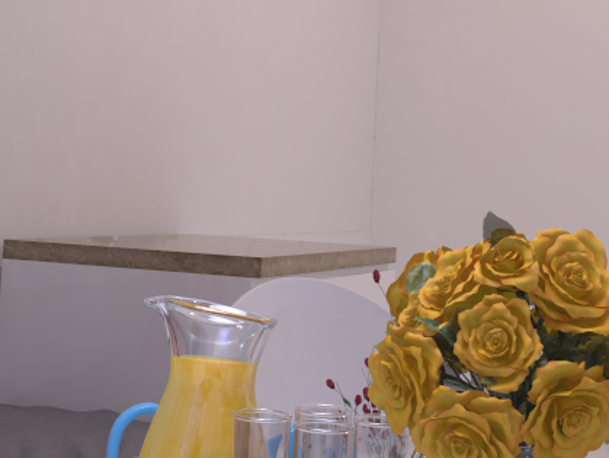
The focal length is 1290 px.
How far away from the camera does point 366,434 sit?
39.2 inches

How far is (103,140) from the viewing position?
3515 mm

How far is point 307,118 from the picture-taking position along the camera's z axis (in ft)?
16.4

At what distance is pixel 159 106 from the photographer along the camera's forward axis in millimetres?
3813

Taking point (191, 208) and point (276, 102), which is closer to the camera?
point (191, 208)

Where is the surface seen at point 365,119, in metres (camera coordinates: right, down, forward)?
(0.27, -0.48, 5.70)

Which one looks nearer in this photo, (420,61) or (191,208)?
(191,208)

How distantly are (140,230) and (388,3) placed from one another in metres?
2.45

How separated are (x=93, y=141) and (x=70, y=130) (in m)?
0.13

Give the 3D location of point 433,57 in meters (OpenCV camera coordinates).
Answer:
(0.58, -0.77, 5.73)

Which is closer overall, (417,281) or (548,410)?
(548,410)

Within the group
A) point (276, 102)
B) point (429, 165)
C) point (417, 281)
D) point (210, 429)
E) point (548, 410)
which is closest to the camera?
point (548, 410)

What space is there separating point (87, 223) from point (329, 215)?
1.97m

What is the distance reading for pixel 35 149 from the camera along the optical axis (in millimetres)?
3195

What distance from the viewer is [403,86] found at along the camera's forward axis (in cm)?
578

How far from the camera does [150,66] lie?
3744mm

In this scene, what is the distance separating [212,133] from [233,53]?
0.31 m

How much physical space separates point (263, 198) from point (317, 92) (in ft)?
2.19

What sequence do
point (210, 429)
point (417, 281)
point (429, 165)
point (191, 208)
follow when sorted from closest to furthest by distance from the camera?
1. point (417, 281)
2. point (210, 429)
3. point (191, 208)
4. point (429, 165)

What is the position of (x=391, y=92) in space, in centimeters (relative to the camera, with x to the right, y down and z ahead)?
(39, -62, 581)

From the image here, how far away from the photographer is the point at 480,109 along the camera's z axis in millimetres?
5665

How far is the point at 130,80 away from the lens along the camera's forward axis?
3.63 m

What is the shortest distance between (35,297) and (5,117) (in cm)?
44
